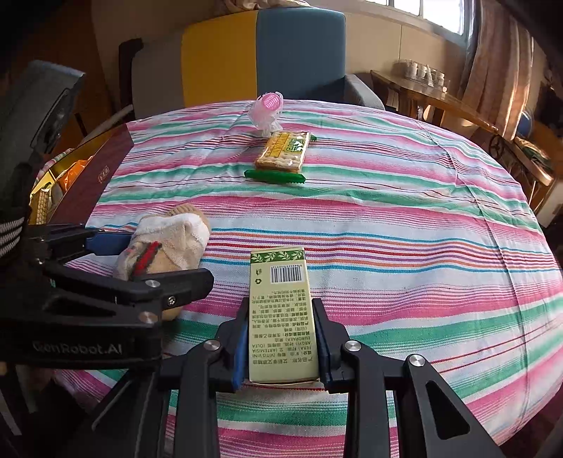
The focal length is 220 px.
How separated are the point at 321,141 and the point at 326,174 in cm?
7.9

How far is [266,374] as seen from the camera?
0.077m

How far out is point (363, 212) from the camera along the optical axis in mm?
175

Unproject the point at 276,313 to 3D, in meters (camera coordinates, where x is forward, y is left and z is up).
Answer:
(0.094, 0.002, -0.029)

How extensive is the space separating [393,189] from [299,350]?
187 millimetres

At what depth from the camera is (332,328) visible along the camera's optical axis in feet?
0.288

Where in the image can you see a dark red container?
[95, 184]

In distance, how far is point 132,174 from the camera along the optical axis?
24.2cm

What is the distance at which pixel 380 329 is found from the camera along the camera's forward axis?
0.114 m

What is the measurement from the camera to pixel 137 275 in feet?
0.325

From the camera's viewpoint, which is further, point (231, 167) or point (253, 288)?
point (231, 167)

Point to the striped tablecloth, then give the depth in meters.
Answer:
(405, 229), 0.163 meters

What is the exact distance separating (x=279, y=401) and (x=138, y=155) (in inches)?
14.94

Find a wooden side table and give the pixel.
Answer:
(440,98)

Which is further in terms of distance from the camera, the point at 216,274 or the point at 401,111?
the point at 401,111

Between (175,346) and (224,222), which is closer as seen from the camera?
(175,346)

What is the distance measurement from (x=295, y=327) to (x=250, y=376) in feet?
0.094

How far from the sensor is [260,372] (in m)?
0.078

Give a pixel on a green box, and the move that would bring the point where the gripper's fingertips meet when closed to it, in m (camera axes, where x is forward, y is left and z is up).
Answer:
(281,316), offset (-0.037, 0.001, 0.006)

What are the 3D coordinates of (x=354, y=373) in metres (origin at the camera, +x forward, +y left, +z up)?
(0.064, -0.026, -0.044)

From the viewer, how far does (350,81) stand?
588mm
